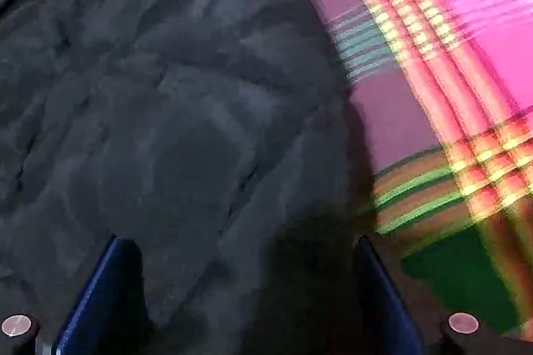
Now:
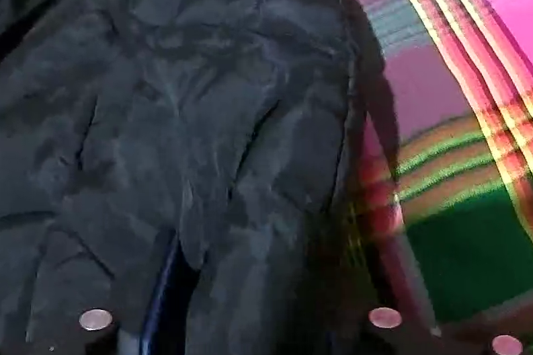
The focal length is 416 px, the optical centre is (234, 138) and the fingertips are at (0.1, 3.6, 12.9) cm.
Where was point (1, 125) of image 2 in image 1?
out of view
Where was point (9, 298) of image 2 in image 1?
out of view
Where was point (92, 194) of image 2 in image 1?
[28, 217]
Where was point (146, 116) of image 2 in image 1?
[86, 135]
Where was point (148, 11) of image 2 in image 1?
[103, 24]
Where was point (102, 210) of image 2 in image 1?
[35, 233]
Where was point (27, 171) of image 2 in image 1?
out of view
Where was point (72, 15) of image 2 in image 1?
[24, 24]
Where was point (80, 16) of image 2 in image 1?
[32, 26]
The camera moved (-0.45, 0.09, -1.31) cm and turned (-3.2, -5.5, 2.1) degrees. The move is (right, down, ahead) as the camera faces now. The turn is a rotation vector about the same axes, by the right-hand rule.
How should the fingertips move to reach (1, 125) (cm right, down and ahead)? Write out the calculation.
Match in image 1: out of view, so can't triangulate
Depth ≈ 22.3 cm
Right of the camera ≈ -14.1 cm
Down from the camera ≈ -0.8 cm
From the fingertips = (right, down, depth) - fingertips = (-14.1, -0.8, 22.3) - (0.1, 3.6, 12.9) = (-14.2, -4.4, 9.4) cm
Is that point where the fingertips would close? no
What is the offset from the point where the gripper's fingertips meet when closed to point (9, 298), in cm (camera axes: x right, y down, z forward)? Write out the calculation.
Match in image 1: out of view, so can't triangulate
Depth ≈ 15.3 cm
Right of the camera ≈ -9.9 cm
Down from the camera ≈ 7.0 cm
From the fingertips = (right, down, depth) - fingertips = (-9.9, 7.0, 15.3) - (0.1, 3.6, 12.9) = (-10.0, 3.4, 2.4) cm
Is that point where the fingertips would close? no
